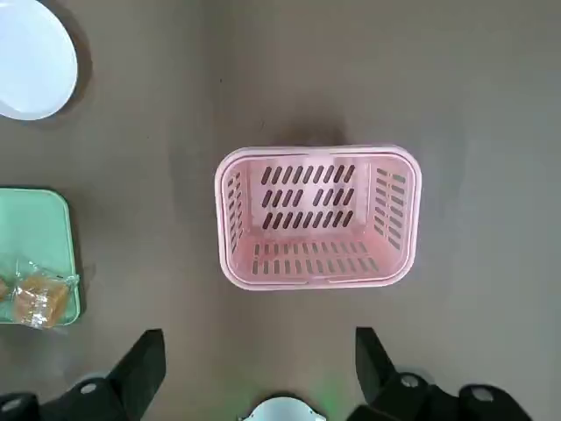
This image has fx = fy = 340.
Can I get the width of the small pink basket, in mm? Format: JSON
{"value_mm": 273}
